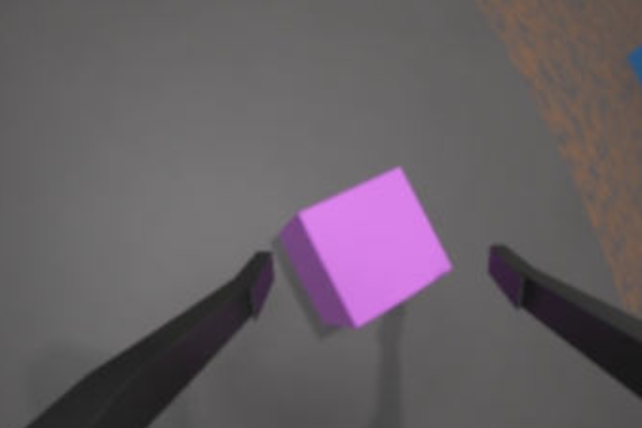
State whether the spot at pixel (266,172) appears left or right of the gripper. The answer is left.
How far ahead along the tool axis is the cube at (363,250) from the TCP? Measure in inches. 1.0 in more.
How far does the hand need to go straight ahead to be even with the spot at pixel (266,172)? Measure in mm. Around 84 mm to go.
